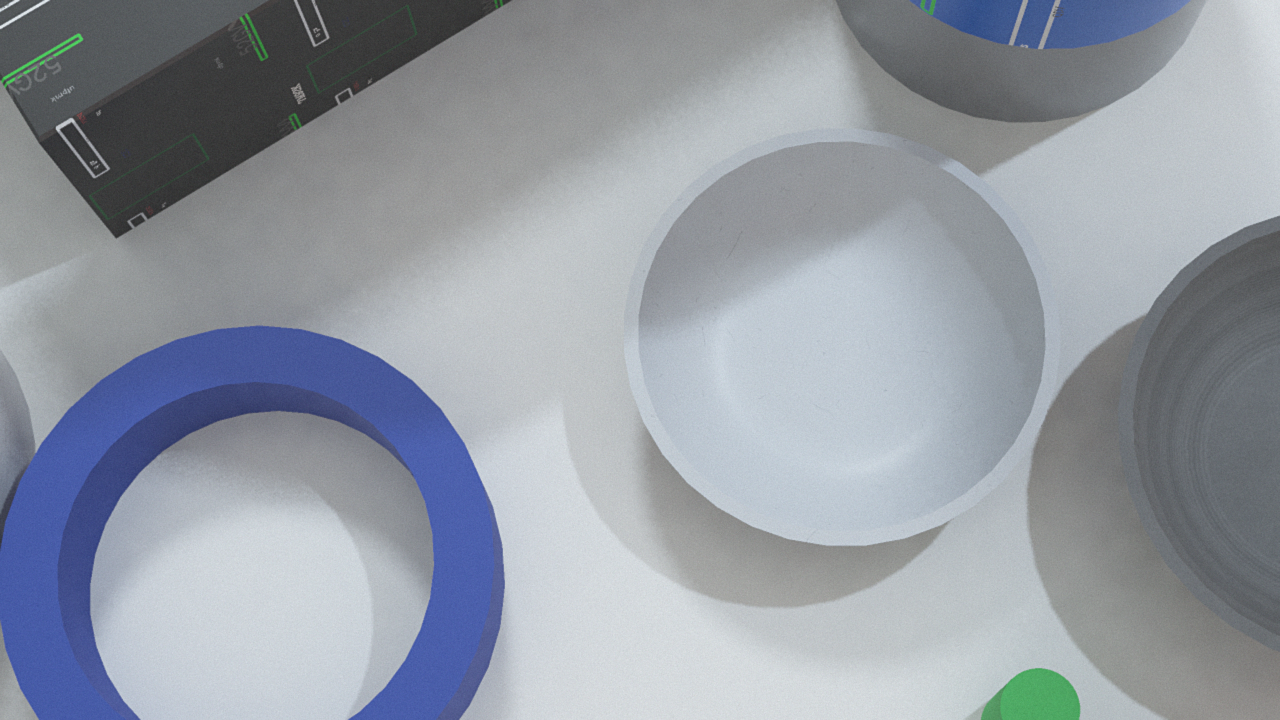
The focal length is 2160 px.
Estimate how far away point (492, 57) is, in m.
0.487
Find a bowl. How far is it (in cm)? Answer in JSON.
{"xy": [841, 337], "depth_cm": 46.3}
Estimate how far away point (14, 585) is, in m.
0.433
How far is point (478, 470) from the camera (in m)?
0.461
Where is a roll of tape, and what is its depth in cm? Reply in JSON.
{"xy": [192, 401], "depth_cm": 44.8}
